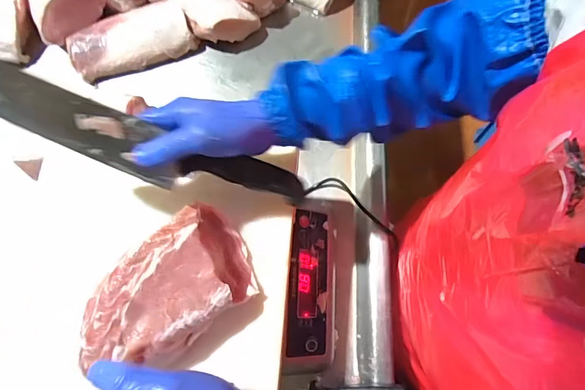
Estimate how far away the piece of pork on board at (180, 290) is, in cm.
36.8
